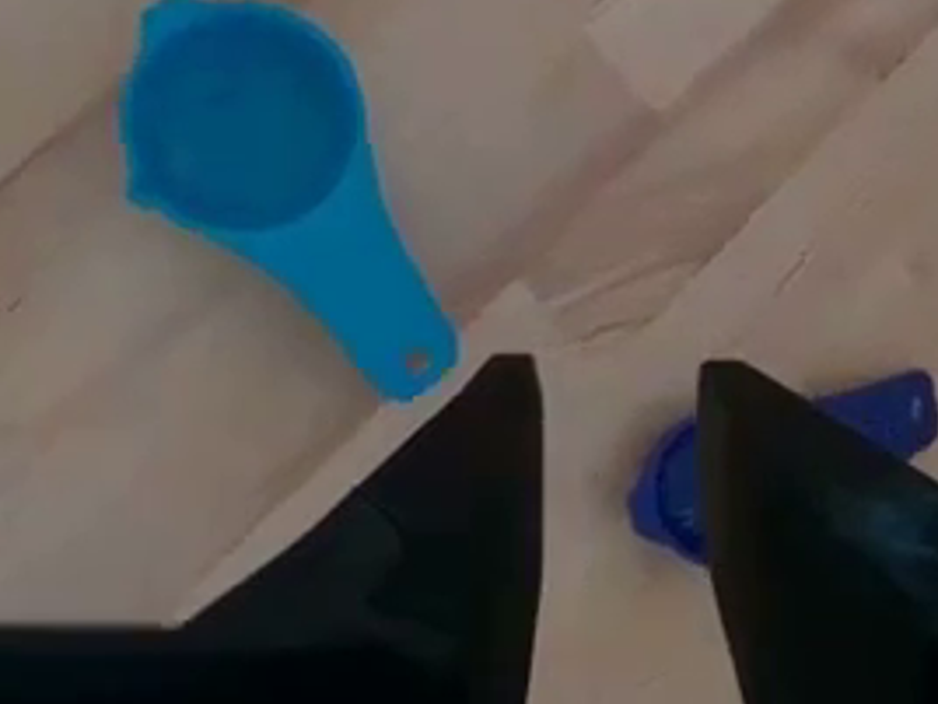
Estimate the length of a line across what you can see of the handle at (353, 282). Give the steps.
Actual size ≈ 6.8 cm
Opposite edges: (308, 213), (423, 390)
Size in pixels = √((423 - 308)² + (390 - 213)²) = 211 px
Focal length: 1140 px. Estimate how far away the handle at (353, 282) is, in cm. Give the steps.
Depth = focal length · actual size / size in pixels = 1140 · 6.8 / 211 = 36.7 cm
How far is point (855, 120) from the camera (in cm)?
43.7
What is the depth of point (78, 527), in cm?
36.5
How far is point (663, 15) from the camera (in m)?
0.419
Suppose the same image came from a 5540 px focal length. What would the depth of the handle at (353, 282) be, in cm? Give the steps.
Depth = focal length · actual size / size in pixels = 5540 · 6.8 / 211 = 178.5 cm
